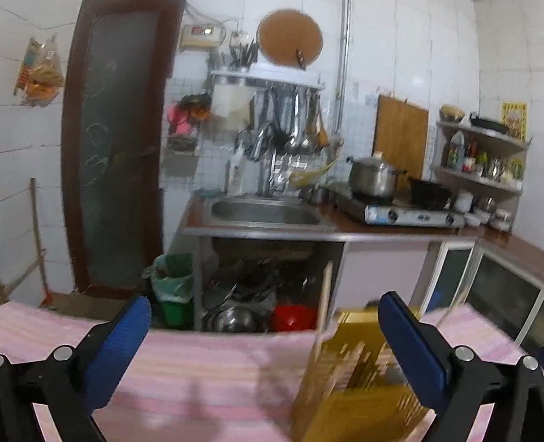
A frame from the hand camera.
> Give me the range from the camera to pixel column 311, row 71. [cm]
136.5 centimeters, roughly.
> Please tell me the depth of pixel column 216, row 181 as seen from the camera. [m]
It's roughly 1.445 meters from the lens.
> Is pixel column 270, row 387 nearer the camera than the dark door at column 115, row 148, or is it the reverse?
I'd say pixel column 270, row 387.
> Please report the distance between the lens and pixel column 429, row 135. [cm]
Maybe 164.6 centimeters.
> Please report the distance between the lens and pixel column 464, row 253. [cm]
Estimated at 127.3 centimeters.
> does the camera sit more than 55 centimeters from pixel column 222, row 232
yep
